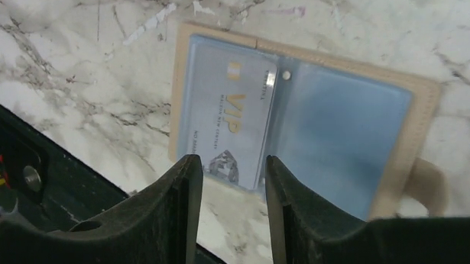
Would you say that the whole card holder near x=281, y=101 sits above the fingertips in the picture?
Yes.
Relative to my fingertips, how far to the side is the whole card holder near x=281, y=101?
Right 0.027 m.
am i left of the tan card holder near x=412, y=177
Yes.
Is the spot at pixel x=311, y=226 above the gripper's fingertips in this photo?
No.
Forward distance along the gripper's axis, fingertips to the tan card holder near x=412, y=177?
About 0.008 m.
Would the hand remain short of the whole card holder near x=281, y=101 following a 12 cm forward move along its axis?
No.
